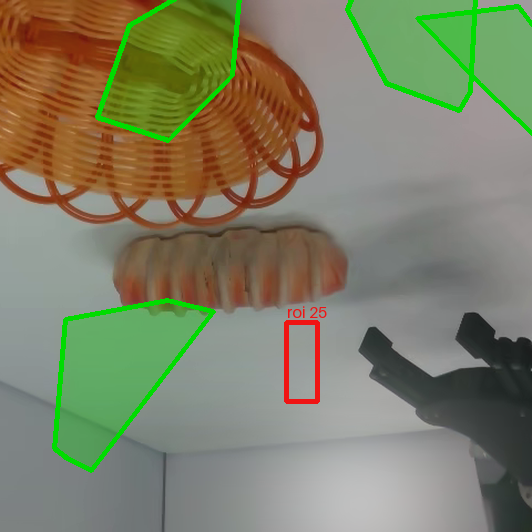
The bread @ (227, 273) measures 5 cm across.
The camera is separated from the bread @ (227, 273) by 41 cm.
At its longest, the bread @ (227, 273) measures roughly 15 cm.
